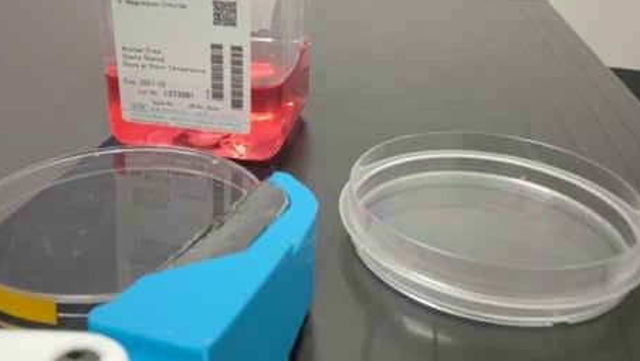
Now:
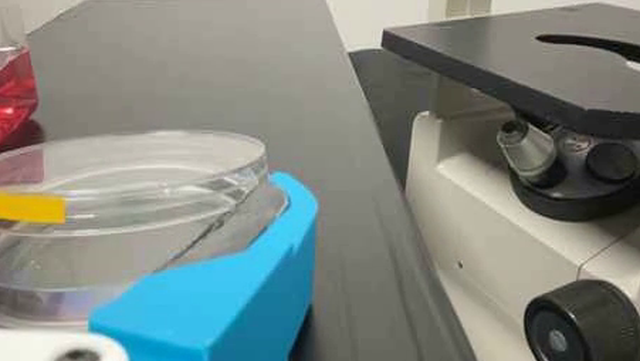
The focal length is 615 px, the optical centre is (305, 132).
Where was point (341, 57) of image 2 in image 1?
[611, 78]
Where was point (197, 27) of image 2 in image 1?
[427, 28]
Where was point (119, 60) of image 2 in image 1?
[361, 57]
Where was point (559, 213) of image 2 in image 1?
out of view
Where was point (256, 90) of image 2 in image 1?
[528, 108]
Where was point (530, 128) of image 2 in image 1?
out of view
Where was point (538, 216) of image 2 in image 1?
out of view
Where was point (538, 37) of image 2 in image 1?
out of view
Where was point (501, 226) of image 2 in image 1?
out of view
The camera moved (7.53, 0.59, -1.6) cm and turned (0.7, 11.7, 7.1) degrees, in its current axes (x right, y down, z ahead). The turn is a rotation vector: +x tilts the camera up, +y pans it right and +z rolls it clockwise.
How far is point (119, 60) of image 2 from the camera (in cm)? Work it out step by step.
Match in image 1: (361, 57)
Lens distortion: small
Corrected for the turn = (361, 57) rotated by (-0.7, -11.7, -7.1) degrees = (226, 66)
Disparity in x = 226 - 119 = 107 px
Pixels from centre = 226 - 305 = -79 px
Depth = (focal length * move right - pixels from centre * move ahead) / disparity = (615 * 7.53 - (-79) * (-1.6)) / 107 = (4630.95 - 126.4) / 107 = 4504.55 / 107 = 42.1 cm
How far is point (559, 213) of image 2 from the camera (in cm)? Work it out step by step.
Match in image 1: out of view, so can't triangulate
Depth by eye ~ 33.6 cm
